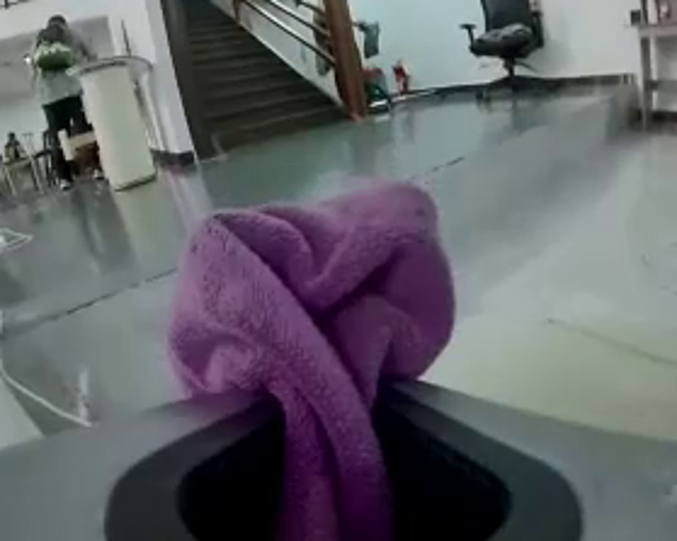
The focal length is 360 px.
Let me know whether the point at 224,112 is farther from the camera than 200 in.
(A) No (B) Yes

A

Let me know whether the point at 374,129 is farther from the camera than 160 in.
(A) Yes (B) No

B

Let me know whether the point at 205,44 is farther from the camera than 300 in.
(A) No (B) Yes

A

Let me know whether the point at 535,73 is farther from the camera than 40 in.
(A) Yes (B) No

A

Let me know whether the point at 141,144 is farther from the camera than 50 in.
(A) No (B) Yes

B

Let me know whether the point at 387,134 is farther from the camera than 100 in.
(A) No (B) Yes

A

